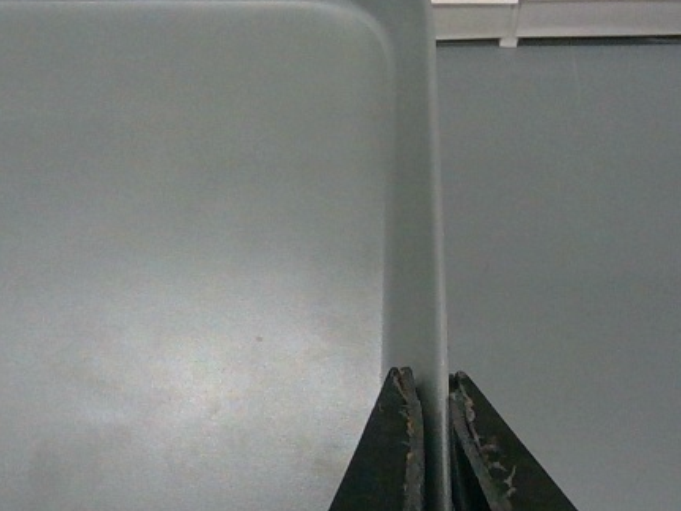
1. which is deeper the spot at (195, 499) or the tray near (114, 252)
The tray near (114, 252)
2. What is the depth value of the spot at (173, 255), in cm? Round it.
12 centimeters
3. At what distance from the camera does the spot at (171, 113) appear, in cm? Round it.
14 centimeters
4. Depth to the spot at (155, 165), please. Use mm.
133 millimeters
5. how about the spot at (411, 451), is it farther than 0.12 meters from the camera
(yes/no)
No
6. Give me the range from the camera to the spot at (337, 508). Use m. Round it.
0.08 meters
